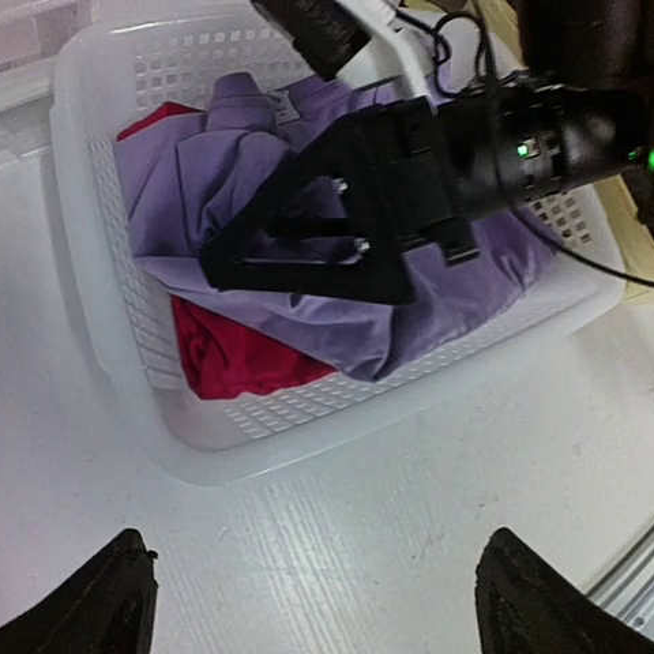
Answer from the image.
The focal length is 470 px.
Operator: The basket near (x=101, y=273) is the destination. Which way should the purple cloth near (x=237, y=177) be pushed: left or right?
a) left
b) right
Robot: a
Operator: Relative position in the image: is the basket near (x=101, y=273) right or left of the red cloth near (x=237, y=357)?
a) right
b) left
Robot: b
Operator: In the wrist camera image, which vertical direction is the purple cloth near (x=237, y=177) from the red cloth near (x=237, y=357)? Pick down or up.
a) up
b) down
Robot: a
